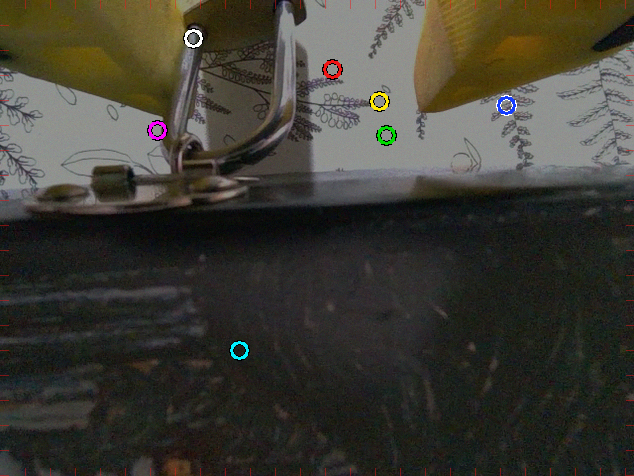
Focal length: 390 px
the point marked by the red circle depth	11 cm
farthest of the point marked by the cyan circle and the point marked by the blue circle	the point marked by the blue circle
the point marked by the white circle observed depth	9 cm
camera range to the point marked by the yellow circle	12 cm
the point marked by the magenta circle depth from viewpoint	11 cm
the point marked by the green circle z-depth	12 cm
